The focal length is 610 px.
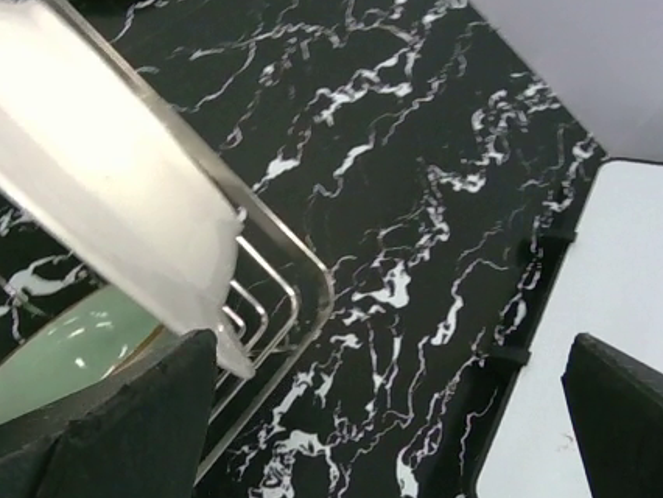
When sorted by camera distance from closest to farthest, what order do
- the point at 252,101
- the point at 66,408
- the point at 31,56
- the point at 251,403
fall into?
the point at 66,408 < the point at 31,56 < the point at 251,403 < the point at 252,101

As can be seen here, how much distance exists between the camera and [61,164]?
0.193 metres

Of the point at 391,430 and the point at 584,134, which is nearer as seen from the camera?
the point at 391,430

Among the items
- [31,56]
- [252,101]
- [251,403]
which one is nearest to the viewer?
[31,56]

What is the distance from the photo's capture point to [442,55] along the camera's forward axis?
1.959 ft

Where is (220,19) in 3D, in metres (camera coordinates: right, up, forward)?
(-0.084, 0.175, 0.479)

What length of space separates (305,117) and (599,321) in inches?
11.31

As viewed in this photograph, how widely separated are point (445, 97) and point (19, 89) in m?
0.441

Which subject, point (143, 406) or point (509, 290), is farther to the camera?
point (509, 290)

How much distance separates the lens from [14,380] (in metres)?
0.291

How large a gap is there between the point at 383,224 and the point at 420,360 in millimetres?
110

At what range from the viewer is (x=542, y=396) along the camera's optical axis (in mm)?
438

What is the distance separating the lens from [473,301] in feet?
1.640

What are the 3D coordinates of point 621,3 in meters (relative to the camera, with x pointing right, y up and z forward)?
(0.286, 0.242, 0.577)

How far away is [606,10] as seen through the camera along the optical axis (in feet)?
1.930

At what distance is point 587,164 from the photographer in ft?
2.151

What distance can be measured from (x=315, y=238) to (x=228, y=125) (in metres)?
0.102

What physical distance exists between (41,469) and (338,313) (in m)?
0.357

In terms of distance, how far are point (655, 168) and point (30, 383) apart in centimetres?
57.2

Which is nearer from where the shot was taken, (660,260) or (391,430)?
(391,430)

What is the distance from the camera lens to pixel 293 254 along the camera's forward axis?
0.426m

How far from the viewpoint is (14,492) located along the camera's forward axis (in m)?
0.074

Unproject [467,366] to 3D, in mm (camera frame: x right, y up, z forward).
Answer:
(108, -93, 472)
